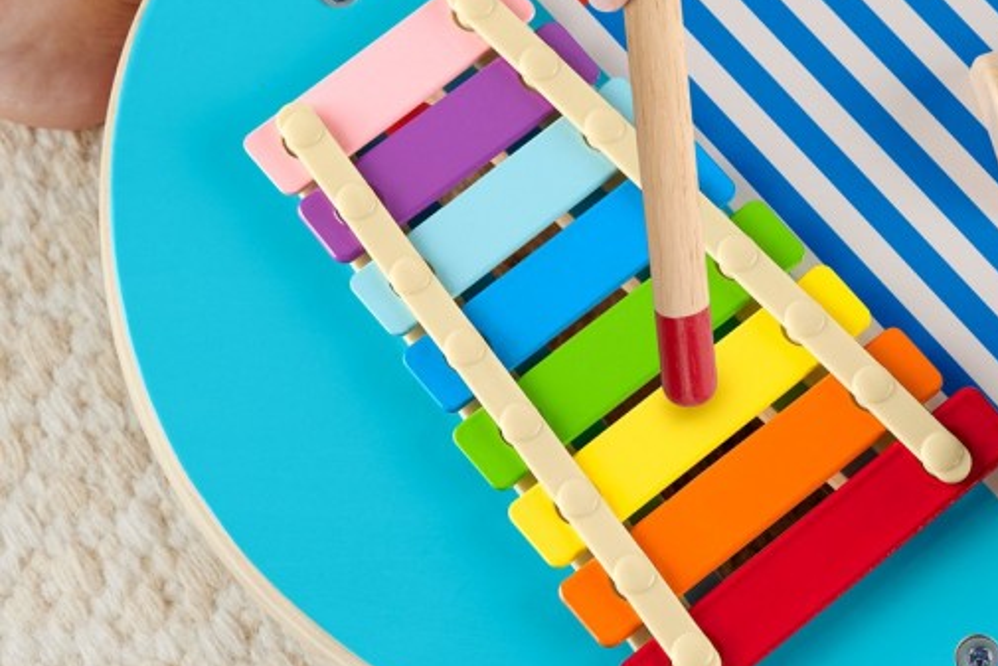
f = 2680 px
The breadth of the orange xylophone key at (748,489) is about 2.3 cm.
The width across the yellow xylophone key at (702,427) works out to 2.2 cm.
End to end, the yellow xylophone key at (702,427) spans about 11.7 cm.
Judging from the image, the orange xylophone key at (748,489) is about 12.3 cm long.
